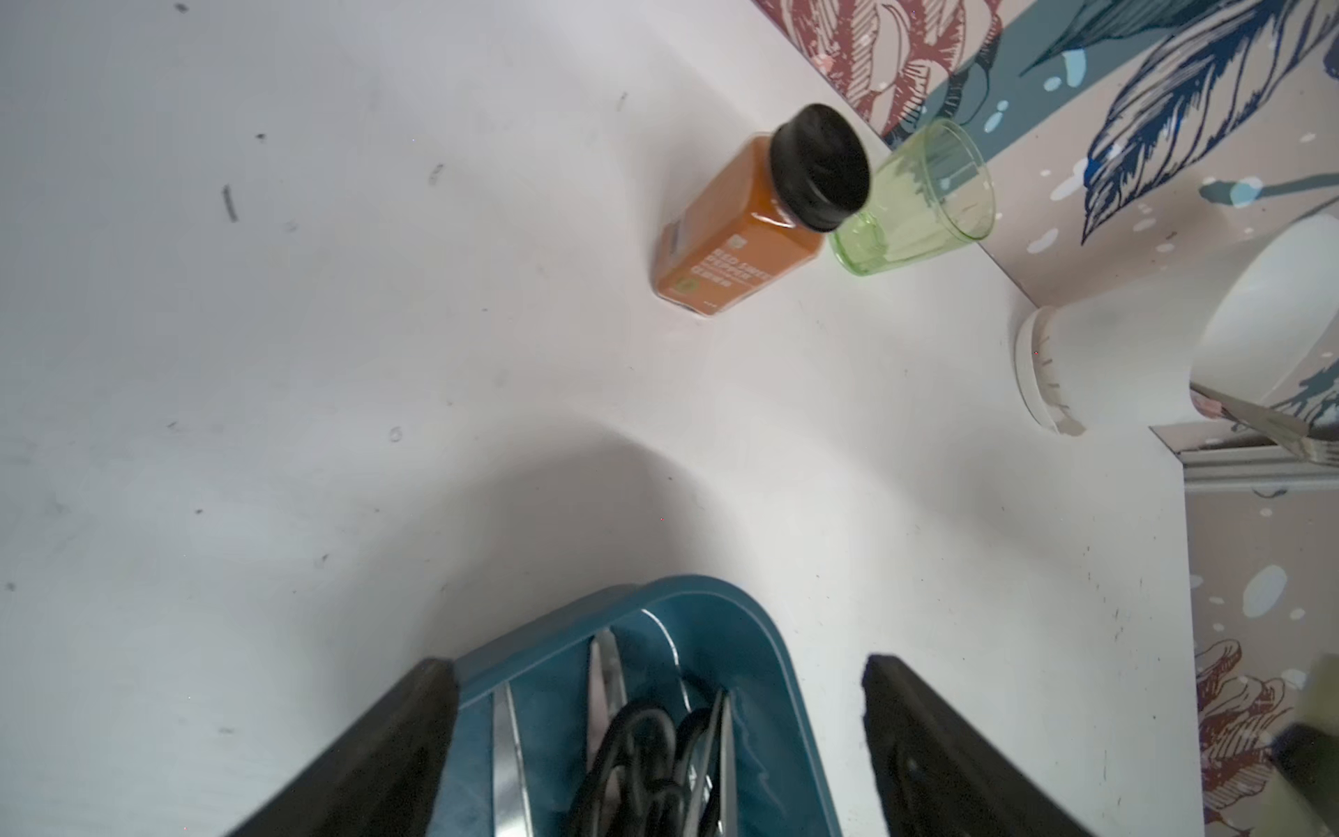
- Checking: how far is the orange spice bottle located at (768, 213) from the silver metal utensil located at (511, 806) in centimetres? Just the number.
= 24.1
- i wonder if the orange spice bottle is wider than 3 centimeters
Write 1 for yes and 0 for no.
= 1
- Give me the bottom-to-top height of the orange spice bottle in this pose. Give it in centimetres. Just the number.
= 10.7
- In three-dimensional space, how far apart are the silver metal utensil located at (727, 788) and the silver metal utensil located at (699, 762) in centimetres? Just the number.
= 1.9
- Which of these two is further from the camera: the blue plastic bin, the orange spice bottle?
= blue plastic bin
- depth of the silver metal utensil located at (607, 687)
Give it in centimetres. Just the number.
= 20.3
